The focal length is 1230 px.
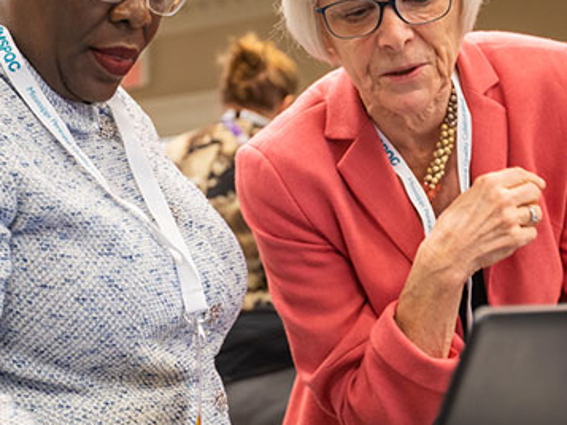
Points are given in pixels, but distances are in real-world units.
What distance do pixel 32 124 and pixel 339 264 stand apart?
40cm

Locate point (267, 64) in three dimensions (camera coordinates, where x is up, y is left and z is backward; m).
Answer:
(0.39, 0.04, -3.21)

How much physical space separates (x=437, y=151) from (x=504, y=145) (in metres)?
0.07

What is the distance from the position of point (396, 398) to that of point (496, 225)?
0.61ft

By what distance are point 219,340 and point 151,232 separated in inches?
6.0

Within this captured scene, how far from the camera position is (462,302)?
4.24ft

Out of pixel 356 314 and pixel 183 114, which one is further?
pixel 183 114

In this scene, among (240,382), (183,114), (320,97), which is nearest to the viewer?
(320,97)

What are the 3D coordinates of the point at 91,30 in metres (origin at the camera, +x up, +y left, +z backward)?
(0.15, 0.16, -1.01)

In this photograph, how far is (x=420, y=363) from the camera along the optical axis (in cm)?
111

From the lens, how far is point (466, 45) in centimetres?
139

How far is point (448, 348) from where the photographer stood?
1.14 meters

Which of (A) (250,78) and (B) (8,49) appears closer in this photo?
(B) (8,49)

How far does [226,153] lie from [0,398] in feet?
6.61

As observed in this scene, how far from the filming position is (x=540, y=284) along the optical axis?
4.17ft

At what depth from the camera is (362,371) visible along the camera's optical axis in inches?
45.9

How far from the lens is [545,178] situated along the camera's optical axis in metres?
1.32

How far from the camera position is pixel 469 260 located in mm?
1108

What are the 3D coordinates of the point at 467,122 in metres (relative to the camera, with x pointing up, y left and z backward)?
(0.10, -0.20, -1.32)

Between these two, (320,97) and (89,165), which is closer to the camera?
(89,165)

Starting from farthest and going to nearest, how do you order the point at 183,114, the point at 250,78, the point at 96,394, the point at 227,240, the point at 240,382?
the point at 183,114 → the point at 250,78 → the point at 240,382 → the point at 227,240 → the point at 96,394

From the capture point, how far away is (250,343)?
7.73 feet

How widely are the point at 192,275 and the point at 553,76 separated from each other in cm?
54
